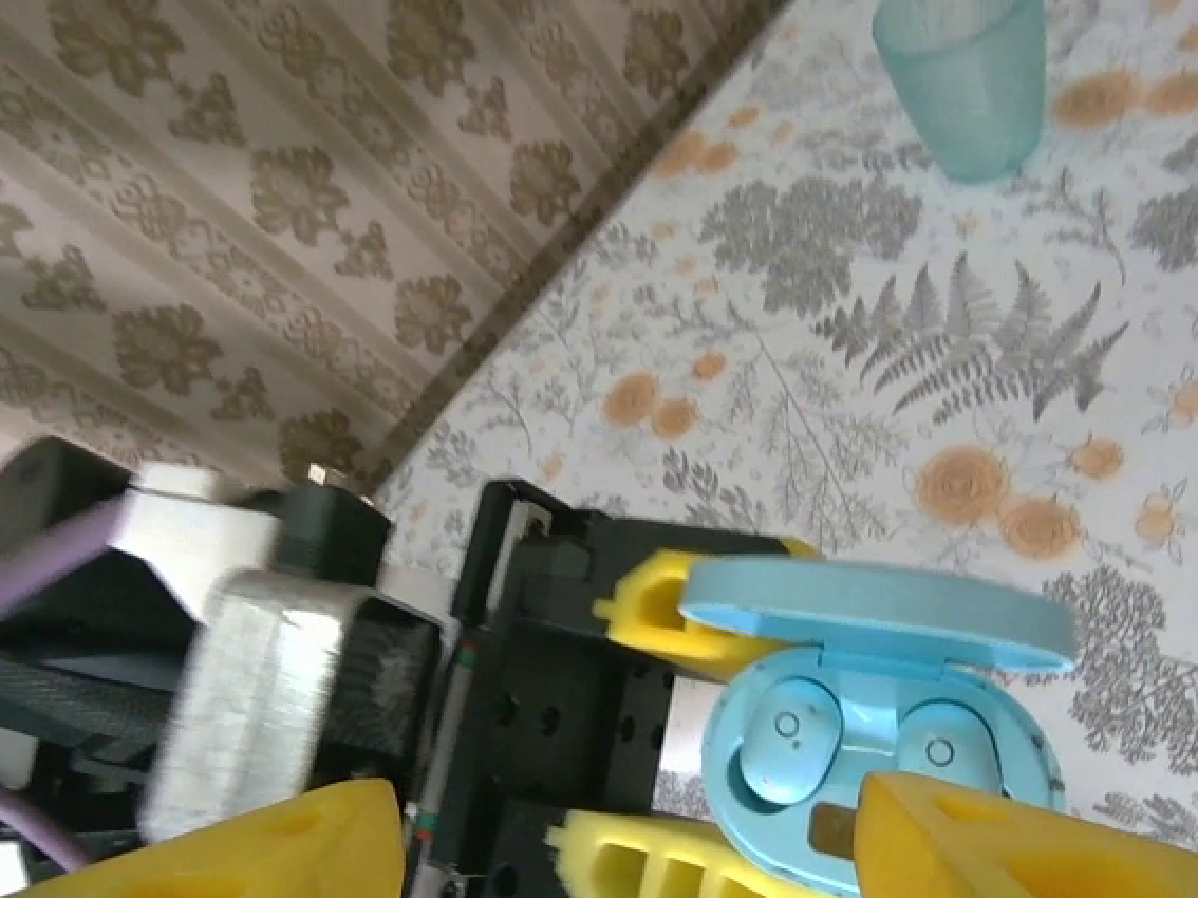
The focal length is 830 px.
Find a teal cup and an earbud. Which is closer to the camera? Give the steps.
Teal cup: pixel (962, 58), depth ≈ 38.1 cm
Earbud: pixel (943, 744), depth ≈ 12.8 cm
Comparison: 12.8 < 38.1
Closer to the camera: earbud
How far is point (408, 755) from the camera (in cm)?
13.4
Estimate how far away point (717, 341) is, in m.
0.512
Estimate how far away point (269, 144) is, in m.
0.546
